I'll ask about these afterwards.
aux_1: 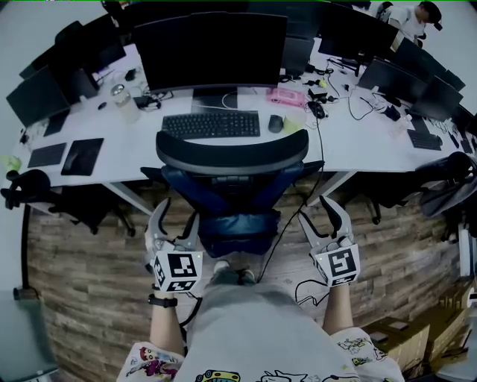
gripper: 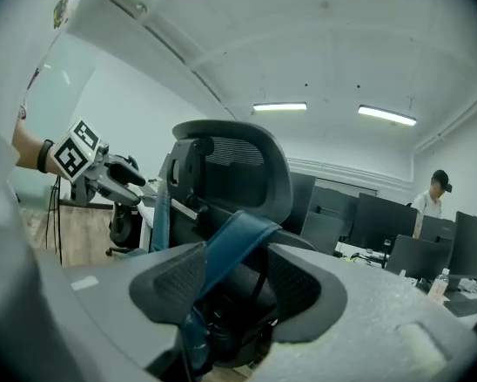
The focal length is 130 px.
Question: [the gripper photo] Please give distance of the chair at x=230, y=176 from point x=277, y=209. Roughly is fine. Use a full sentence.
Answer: A string stretched from the chair at x=230, y=176 to point x=277, y=209 would measure 0.1 m.

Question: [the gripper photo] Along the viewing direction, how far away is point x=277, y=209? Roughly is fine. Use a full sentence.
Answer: Relative to the camera, point x=277, y=209 sits at a depth of 0.2 m.

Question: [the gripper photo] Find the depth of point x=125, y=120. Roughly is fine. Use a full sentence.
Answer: Point x=125, y=120 appears at a camera distance of 1.6 m.

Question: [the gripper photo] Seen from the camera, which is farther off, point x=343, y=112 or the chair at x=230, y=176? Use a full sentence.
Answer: Comparing the chair at x=230, y=176 and point x=343, y=112, the more distant object is point x=343, y=112.

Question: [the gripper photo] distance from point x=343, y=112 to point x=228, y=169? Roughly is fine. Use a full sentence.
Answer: Point x=228, y=169 lies at a distance from point x=343, y=112 of about 3.4 m.

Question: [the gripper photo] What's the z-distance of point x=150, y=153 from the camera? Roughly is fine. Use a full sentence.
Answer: The camera is separated from point x=150, y=153 by 2.1 m.

